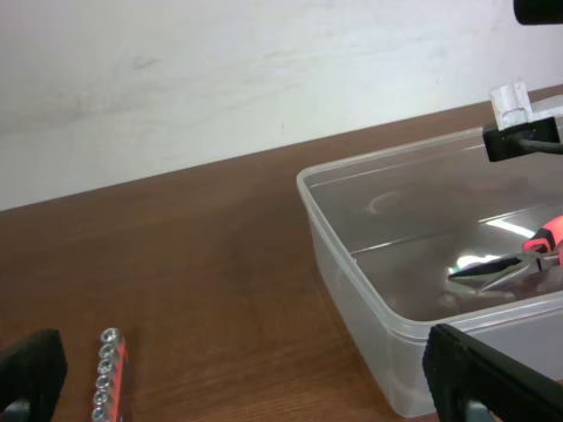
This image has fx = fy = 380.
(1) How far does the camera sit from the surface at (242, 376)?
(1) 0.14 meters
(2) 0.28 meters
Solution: 2
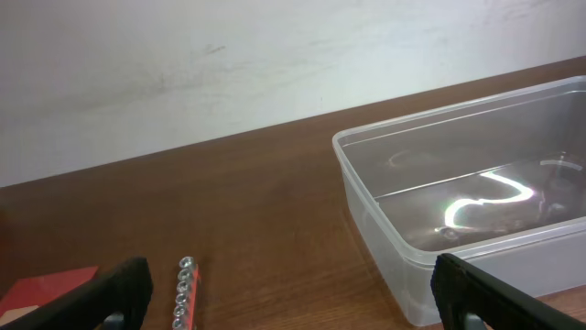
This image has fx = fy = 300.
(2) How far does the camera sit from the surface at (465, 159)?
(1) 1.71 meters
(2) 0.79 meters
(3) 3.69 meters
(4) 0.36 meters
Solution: 4
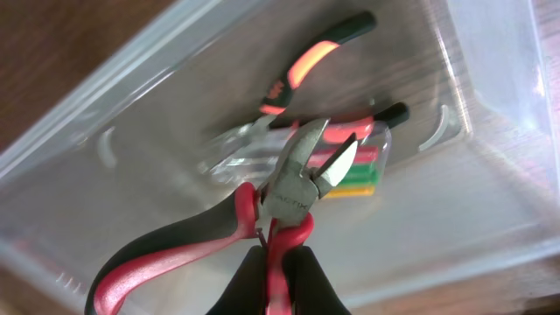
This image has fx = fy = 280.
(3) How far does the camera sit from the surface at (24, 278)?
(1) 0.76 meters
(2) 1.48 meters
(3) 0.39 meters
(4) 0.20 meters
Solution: 3
